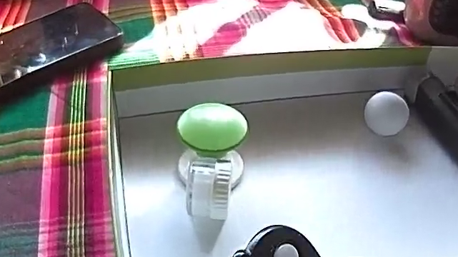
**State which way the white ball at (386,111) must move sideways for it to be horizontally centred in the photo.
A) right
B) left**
B

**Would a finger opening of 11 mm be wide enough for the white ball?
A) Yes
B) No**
B

